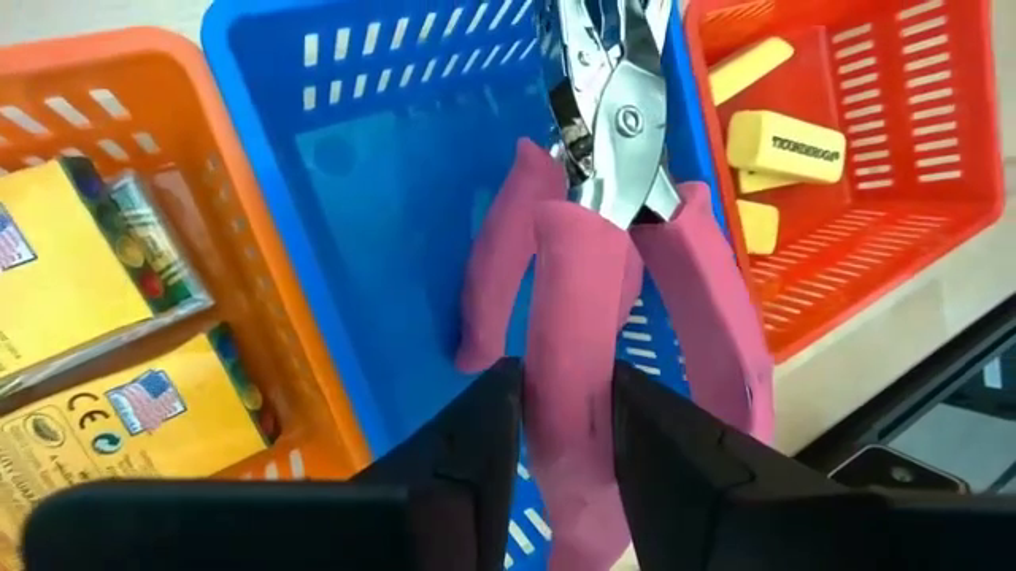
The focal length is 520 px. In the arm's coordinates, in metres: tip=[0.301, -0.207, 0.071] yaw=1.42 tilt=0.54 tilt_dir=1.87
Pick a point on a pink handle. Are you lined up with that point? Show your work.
Pink handle: pixel (683, 245)
Where the gripper would land: (560, 380)
Offset right in the image ≈ 0.045 m
Offset up in the image ≈ 0.028 m
Image right, in the arm's axes = (cos(yaw), sin(yaw)) = (cos(1.42), sin(1.42)) = (0.150, 0.989)
Image up, in the arm's axes = (-sin(yaw), cos(yaw)) = (-0.989, 0.150)
Move = offset right · image right + offset up · image up = 0.045 · (0.150, 0.989) + 0.028 · (-0.989, 0.150) = (-0.021, 0.049) m
Target = tip + move = (0.301, -0.207) + (-0.021, 0.049) = (0.280, -0.158) m
Distance to move = √((-0.021)² + 0.049²) = 0.053 m
Lined up (within 0.02 m)? 0.053 ≥ 0.02, so no
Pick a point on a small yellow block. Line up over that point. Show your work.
Small yellow block: pixel (759, 214)
Where the gripper would land: (560, 380)
Offset right in the image ≈ 0.142 m
Offset up in the image ≈ 0.038 m
Image right, in the arm's axes = (cos(yaw), sin(yaw)) = (cos(1.42), sin(1.42)) = (0.150, 0.989)
Image up, in the arm's axes = (-sin(yaw), cos(yaw)) = (-0.989, 0.150)
Move = offset right · image right + offset up · image up = 0.142 · (0.150, 0.989) + 0.038 · (-0.989, 0.150) = (-0.016, 0.146) m
Target = tip + move = (0.301, -0.207) + (-0.016, 0.146) = (0.285, -0.061) m
Distance to move = √((-0.016)² + 0.146²) = 0.147 m
Lined up before moving (within 0.02 m)? 0.147 ≥ 0.02, so no
